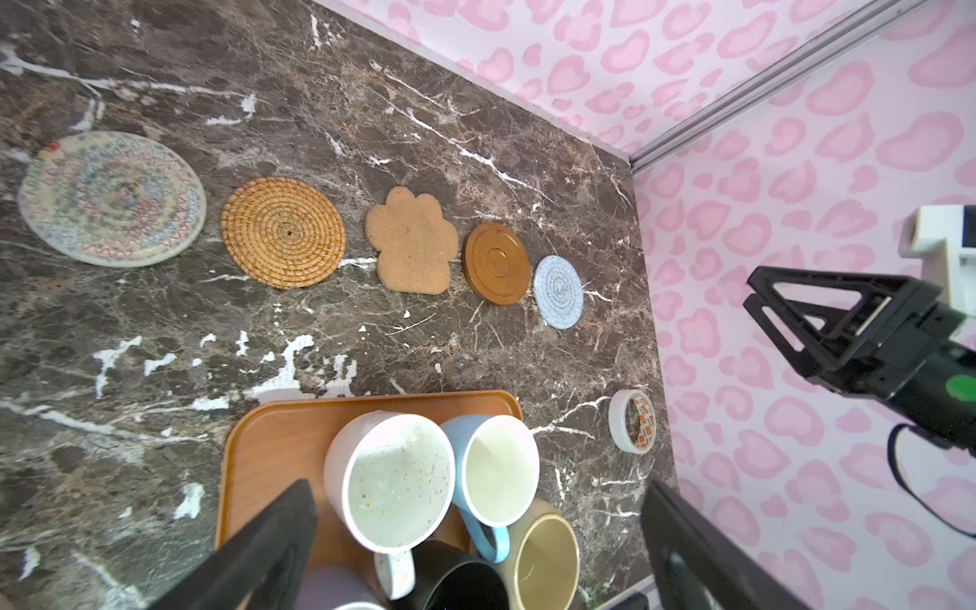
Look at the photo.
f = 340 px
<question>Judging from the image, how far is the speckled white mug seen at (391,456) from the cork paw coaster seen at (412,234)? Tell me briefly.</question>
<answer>Approximately 0.229m.</answer>
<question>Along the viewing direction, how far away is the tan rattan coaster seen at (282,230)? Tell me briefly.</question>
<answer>Maybe 0.332m.</answer>
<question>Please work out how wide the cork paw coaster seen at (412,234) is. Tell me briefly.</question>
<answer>Best guess: 0.114m.</answer>
